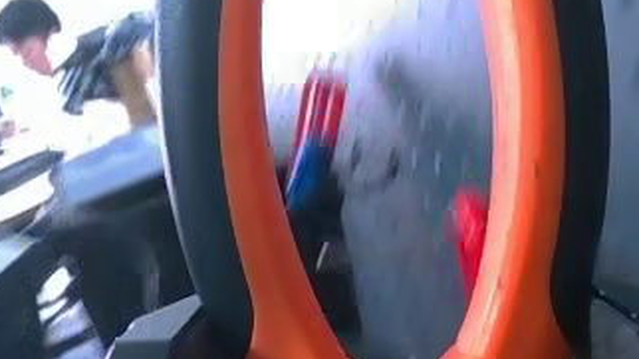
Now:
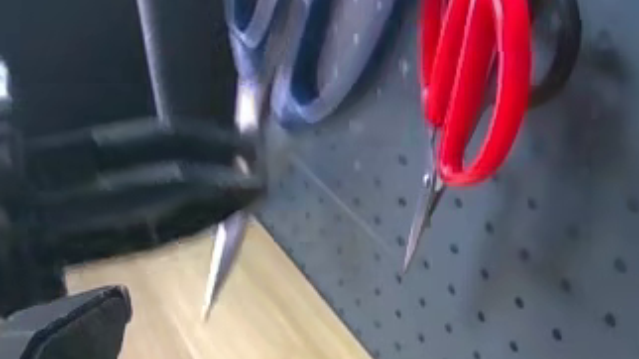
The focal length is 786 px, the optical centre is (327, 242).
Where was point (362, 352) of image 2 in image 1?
out of view
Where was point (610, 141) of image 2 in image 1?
out of view
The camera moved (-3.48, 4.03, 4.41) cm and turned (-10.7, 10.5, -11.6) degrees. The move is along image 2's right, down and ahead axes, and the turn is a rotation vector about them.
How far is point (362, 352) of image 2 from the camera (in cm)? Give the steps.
In image 1: out of view, so can't triangulate
Depth ≈ 50.0 cm
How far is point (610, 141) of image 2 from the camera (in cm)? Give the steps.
In image 1: out of view, so can't triangulate
Depth ≈ 25.2 cm
